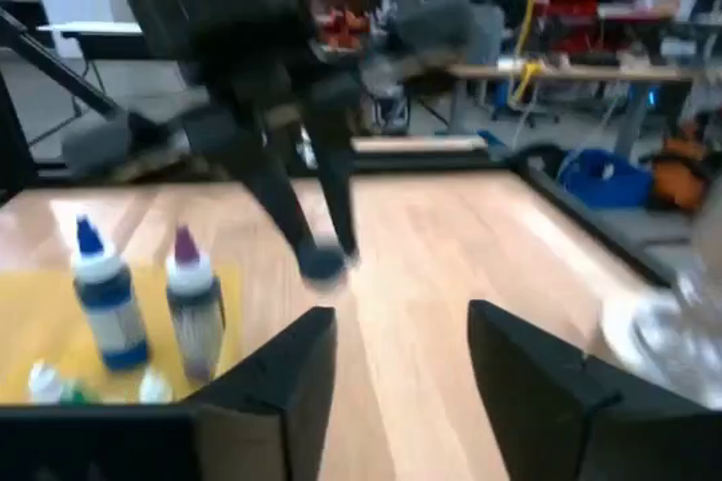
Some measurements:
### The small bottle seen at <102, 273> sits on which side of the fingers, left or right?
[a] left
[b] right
a

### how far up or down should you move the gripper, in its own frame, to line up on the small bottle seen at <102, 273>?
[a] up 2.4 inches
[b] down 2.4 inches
b

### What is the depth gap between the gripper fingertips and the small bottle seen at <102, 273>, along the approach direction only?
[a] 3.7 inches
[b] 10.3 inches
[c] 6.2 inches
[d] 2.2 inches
c

